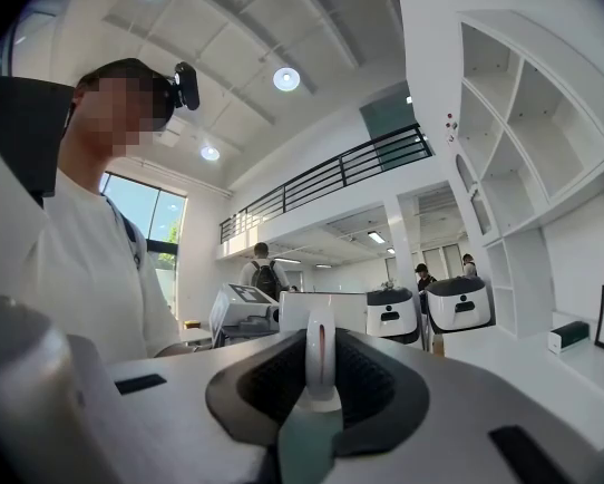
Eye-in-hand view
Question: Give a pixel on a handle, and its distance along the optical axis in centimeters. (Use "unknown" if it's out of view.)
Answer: (320, 363), 9 centimetres

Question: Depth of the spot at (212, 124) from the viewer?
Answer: 396 centimetres

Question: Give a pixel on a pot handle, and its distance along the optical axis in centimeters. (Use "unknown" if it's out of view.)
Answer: unknown

